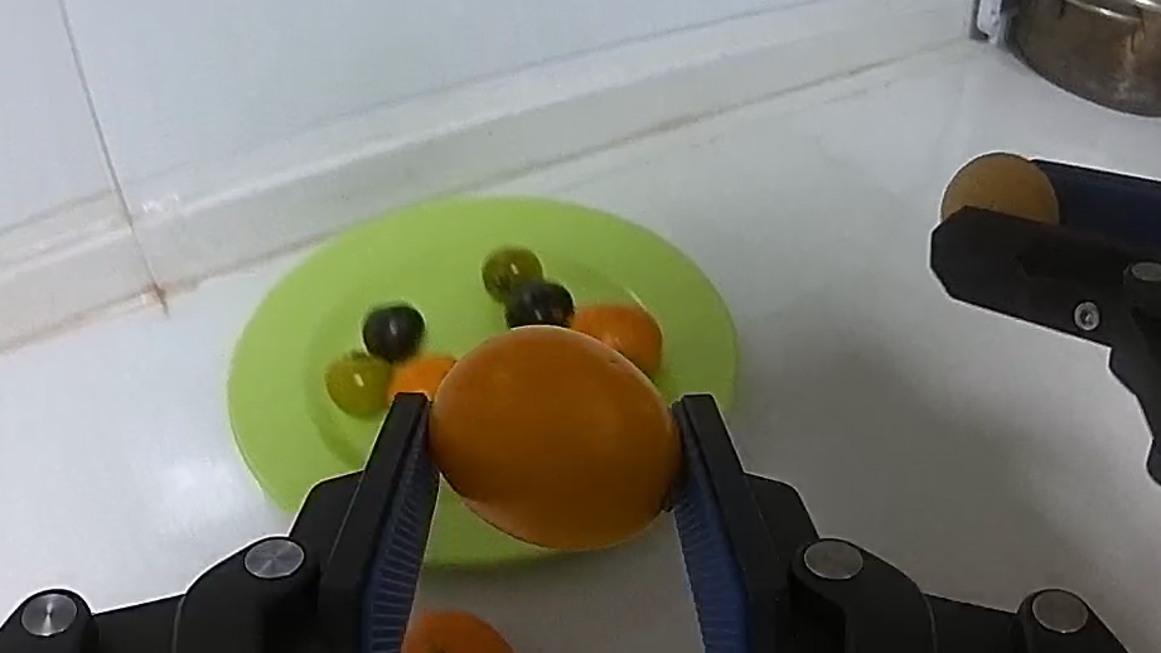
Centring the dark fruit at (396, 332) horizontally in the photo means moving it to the right.
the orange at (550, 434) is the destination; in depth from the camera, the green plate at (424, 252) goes closer
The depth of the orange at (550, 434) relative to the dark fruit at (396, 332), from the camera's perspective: closer.
